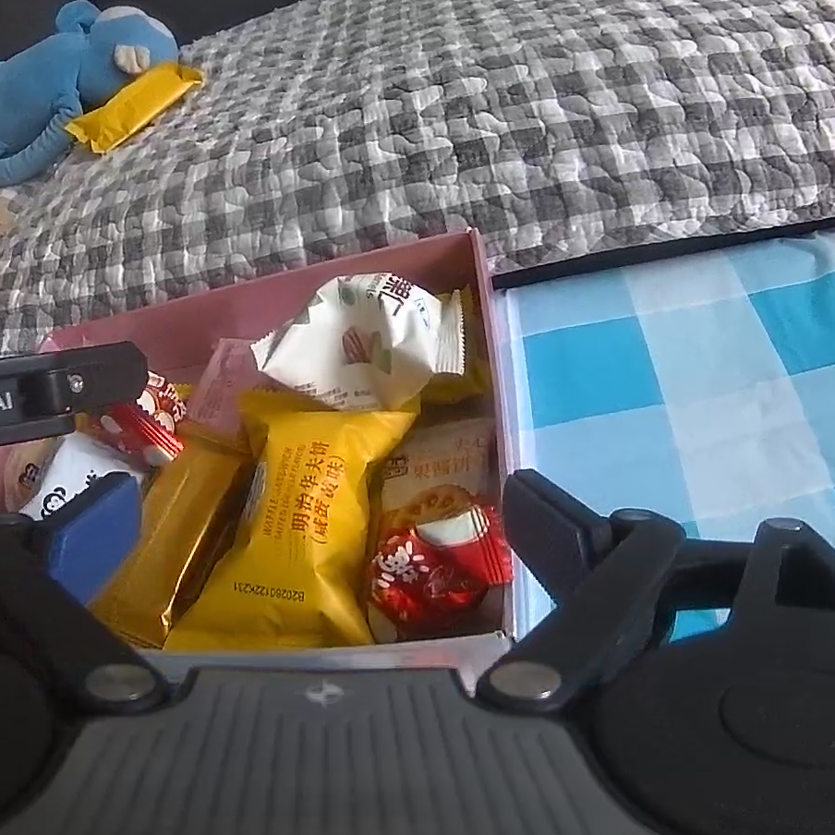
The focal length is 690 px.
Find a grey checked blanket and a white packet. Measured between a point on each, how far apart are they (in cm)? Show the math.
Grey checked blanket: at (694, 66), depth ≈ 31.2 cm
White packet: at (370, 337), depth ≈ 25.4 cm
Offset across the image ≈ 23.1 cm
Depth offset = 31.2 - 25.4 = 5.8 cm
Straight-line distance = √(offset across the image² + depth offset²) = √(23.1² + 5.8²) = 23.8 cm
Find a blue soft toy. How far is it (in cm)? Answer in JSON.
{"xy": [16, 103], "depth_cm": 67.3}
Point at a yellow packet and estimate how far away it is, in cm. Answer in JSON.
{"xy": [160, 87], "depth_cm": 59.9}
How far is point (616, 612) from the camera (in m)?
0.066
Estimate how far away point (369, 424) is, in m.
0.253
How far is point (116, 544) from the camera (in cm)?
11.5
